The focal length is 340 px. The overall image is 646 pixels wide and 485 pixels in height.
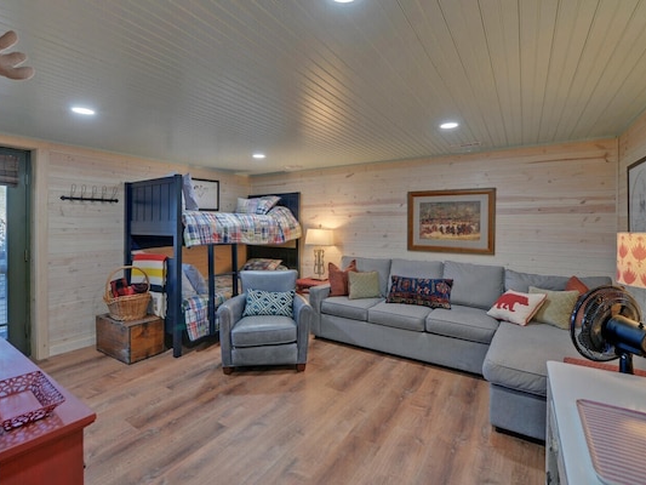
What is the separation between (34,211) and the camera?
3.46 metres

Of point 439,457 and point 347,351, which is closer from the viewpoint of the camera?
point 439,457

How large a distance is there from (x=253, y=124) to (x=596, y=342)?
2747 mm

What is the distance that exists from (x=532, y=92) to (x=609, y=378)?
1835 mm

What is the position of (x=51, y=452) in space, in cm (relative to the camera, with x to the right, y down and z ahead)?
(-90, 70, 110)

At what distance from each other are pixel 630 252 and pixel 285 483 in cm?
212

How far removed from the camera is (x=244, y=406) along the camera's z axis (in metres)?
2.63

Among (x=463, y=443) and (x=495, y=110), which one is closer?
(x=463, y=443)

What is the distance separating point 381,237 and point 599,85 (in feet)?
9.46

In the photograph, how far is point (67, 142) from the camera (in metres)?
3.55

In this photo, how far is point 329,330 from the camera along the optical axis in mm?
4089

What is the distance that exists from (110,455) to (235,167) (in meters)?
3.95

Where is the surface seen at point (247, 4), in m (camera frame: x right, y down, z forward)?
(-0.31, -0.97, 1.37)

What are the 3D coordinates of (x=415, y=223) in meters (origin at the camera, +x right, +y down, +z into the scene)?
(1.21, -0.25, 4.51)

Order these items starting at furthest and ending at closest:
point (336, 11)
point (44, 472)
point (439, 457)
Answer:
point (439, 457) → point (336, 11) → point (44, 472)

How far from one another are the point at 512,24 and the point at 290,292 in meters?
2.83

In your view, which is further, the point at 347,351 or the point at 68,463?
the point at 347,351

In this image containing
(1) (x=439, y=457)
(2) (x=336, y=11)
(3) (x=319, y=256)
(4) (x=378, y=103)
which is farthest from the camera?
(3) (x=319, y=256)

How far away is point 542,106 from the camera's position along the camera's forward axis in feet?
8.47

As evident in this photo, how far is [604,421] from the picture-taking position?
1098mm

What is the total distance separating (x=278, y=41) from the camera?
1651mm

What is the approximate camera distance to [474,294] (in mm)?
3792

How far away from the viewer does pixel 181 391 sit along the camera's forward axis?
285 centimetres
